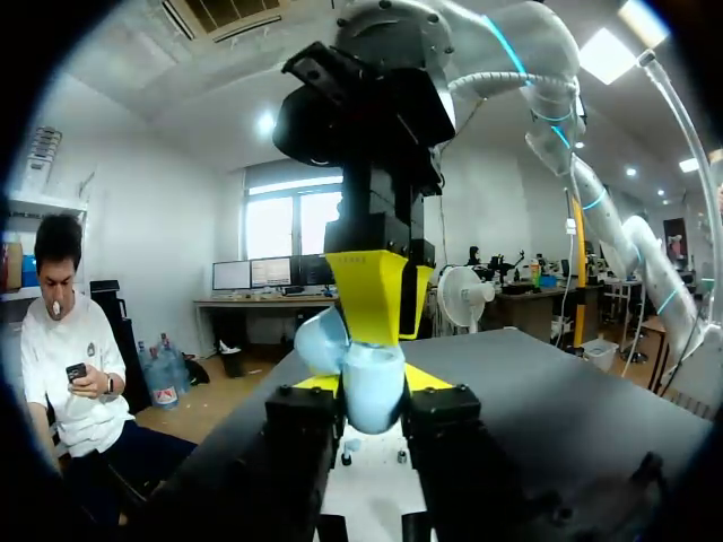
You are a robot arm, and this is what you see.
how far between the pale blue earbud case at (369, 378) and the point at (534, 207)
3.46 metres

How far away from the viewer does the pale blue earbud case at (369, 378) sit?
0.08 metres

Tell me if the point at (209, 367) is beyond 3.1 metres from the camera. Reply YES or NO.
NO

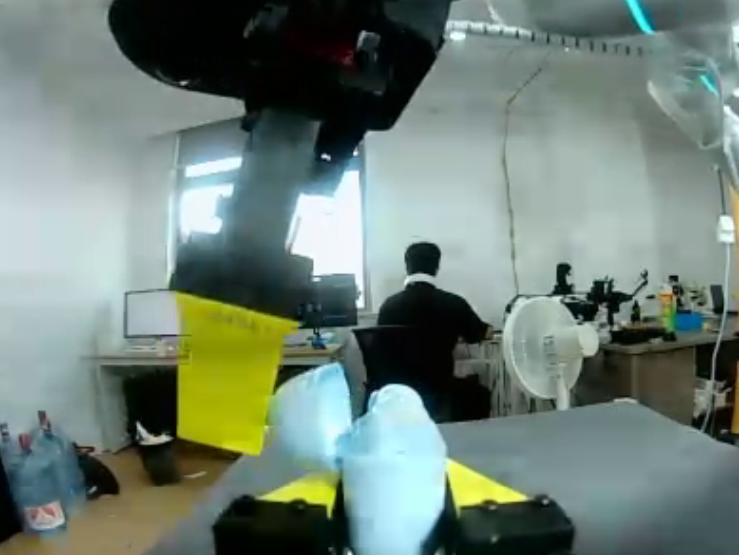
how far between the point at (320, 54) and the point at (86, 168)
3.07 metres

How far away from the viewer does the point at (565, 255) sit?
2.65 metres

Tell me if the point at (86, 168) is beyond 4 metres from the camera. Reply YES or NO.
NO

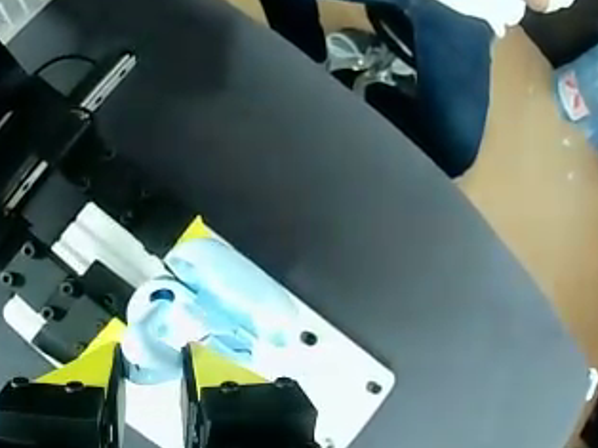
how far between the earbud at (153, 319) and the case at (237, 302)
0.03 metres

How far away from the viewer does the earbud at (153, 319) sit?
0.11 metres

Tell me if the point at (10, 397) is beyond 0.03 metres from the camera. Reply YES or NO.
YES

